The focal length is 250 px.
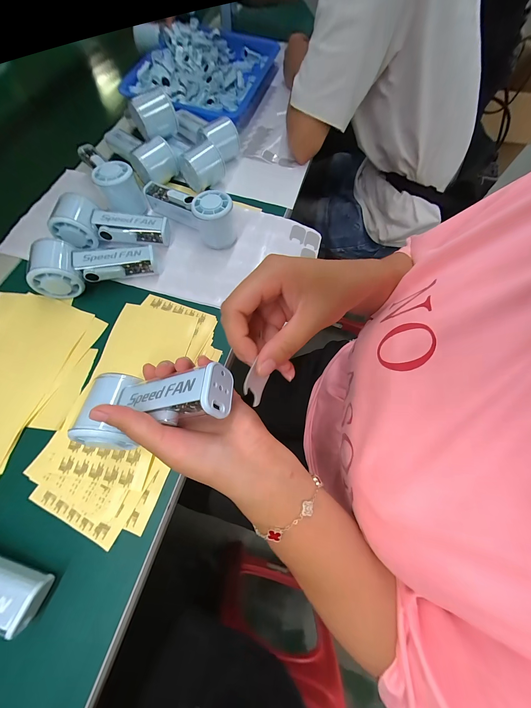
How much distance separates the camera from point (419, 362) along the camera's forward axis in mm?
196

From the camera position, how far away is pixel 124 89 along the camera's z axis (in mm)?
507

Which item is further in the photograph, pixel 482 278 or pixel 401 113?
pixel 401 113

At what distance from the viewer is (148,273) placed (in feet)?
1.186

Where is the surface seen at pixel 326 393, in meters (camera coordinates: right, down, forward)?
(0.093, 0.060, 0.377)

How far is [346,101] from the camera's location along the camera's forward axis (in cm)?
43.8

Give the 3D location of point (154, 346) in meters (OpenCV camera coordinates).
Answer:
(-0.150, -0.011, 0.336)

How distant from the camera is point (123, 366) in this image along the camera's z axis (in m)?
0.327

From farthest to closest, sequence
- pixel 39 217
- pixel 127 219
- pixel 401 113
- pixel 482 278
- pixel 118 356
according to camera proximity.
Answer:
pixel 401 113, pixel 39 217, pixel 127 219, pixel 118 356, pixel 482 278

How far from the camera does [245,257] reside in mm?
390

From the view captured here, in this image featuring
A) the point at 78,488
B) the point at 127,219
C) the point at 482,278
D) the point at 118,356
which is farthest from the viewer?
the point at 127,219

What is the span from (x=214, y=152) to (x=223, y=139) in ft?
0.148

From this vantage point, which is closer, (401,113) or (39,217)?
(39,217)

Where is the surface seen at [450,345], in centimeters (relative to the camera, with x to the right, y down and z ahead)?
(13.8, -0.6, 18.4)

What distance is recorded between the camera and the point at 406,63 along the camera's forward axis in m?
0.392

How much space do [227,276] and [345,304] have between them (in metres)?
0.225

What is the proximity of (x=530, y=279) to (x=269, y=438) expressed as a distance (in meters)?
0.204

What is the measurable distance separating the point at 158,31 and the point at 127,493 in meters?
0.947

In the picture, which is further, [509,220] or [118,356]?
[118,356]

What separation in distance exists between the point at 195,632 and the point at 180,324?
0.495 metres

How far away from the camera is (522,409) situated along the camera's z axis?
14.9 cm

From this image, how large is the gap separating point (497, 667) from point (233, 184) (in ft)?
2.168

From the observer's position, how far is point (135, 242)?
0.378 metres
